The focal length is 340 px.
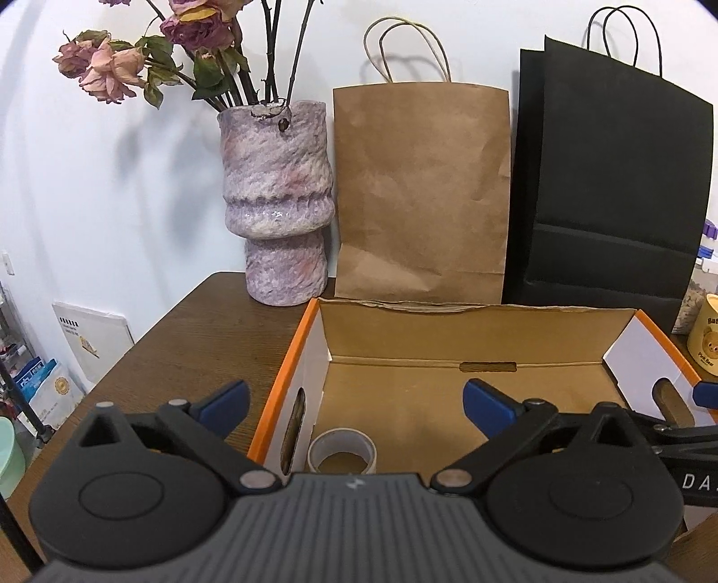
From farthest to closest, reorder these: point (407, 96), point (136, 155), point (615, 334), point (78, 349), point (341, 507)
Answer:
1. point (78, 349)
2. point (136, 155)
3. point (407, 96)
4. point (615, 334)
5. point (341, 507)

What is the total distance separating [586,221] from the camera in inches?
11.10

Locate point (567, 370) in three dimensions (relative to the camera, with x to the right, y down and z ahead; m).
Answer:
(0.214, 0.072, 0.287)

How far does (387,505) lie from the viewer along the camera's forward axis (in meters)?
0.052

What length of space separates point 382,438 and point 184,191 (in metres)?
0.481

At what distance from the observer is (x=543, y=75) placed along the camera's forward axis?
232mm

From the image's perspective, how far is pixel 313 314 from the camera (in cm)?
26.2

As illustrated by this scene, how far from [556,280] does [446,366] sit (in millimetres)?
157

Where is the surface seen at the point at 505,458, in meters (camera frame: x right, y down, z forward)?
(0.034, 0.036, 0.065)

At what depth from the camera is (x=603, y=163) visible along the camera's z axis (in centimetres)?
25.0

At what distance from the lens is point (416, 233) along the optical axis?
14.54 inches

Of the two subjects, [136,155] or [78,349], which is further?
[78,349]

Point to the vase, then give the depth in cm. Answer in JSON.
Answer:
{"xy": [276, 197], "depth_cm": 32.7}

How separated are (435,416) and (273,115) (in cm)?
30.9

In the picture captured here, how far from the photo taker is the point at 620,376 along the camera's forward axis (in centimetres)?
25.2

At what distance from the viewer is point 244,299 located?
16.69 inches

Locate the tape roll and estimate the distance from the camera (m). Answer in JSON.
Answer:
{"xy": [342, 455], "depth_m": 0.221}

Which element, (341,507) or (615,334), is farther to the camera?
(615,334)

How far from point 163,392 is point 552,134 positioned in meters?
0.447

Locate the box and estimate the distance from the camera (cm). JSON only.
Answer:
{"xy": [449, 350], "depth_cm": 29.7}
